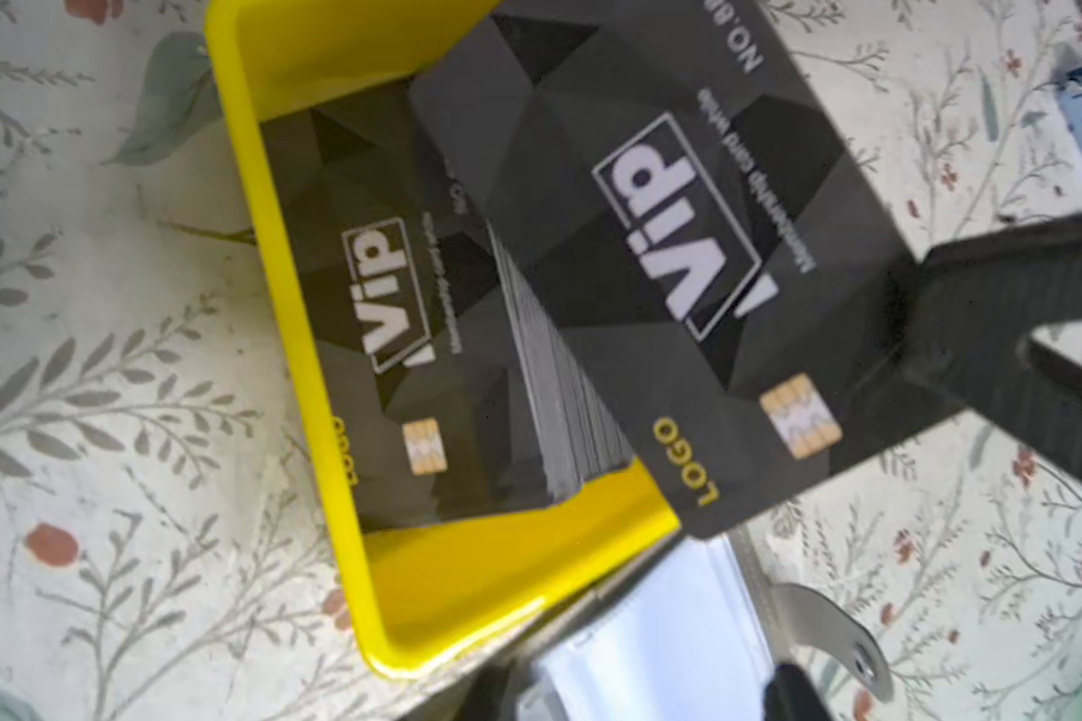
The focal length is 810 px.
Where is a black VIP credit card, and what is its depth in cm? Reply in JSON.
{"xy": [623, 115], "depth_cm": 11.9}
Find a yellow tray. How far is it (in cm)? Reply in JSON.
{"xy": [312, 35], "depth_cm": 16.9}
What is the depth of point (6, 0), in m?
0.161
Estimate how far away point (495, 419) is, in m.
0.176
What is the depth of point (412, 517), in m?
0.183
